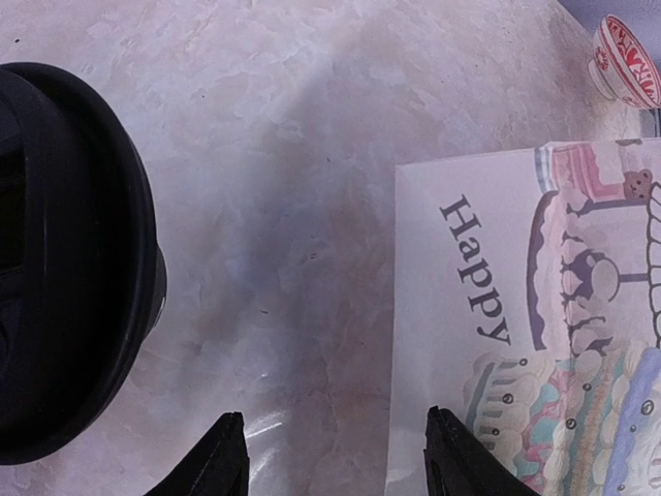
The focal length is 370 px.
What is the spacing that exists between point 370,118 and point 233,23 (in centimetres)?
10.4

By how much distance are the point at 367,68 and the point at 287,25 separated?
0.190 ft

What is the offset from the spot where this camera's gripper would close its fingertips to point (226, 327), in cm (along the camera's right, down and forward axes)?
(-5.1, -1.4, 7.1)

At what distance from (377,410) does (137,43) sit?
0.25 metres

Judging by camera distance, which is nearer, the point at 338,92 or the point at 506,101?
the point at 338,92

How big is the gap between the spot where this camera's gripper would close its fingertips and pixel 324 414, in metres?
0.09

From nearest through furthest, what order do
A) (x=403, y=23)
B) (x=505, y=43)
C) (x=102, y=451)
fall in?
(x=102, y=451) → (x=403, y=23) → (x=505, y=43)

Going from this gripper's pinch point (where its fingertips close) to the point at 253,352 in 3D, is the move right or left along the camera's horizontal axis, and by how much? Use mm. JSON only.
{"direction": "left", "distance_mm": 38}

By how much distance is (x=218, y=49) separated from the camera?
0.604 ft

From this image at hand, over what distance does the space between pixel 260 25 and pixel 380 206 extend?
13.5cm

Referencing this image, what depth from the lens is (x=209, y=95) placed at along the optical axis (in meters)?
0.18

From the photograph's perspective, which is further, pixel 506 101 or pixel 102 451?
pixel 506 101

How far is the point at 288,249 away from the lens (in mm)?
179

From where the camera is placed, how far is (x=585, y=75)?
0.976ft

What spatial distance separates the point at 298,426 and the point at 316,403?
15 millimetres

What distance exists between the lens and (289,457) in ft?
0.54

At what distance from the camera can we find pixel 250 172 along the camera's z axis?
0.18m

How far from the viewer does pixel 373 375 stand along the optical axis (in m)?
0.18

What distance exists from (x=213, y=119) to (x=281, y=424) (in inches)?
6.28

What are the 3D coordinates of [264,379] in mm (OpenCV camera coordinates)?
(-32, 63, 166)

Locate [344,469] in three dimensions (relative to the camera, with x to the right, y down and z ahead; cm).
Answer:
(0.7, 11.7, 17.0)

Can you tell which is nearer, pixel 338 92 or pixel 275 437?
pixel 275 437

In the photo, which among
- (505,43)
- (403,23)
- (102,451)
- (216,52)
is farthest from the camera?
(505,43)

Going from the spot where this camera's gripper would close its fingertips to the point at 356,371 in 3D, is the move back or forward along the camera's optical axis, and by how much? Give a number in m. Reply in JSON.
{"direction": "forward", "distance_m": 0.086}

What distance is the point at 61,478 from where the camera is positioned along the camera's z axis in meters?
0.12

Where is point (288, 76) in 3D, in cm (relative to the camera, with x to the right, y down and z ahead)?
(-2.5, -9.9, 19.4)

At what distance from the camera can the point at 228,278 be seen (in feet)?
0.56
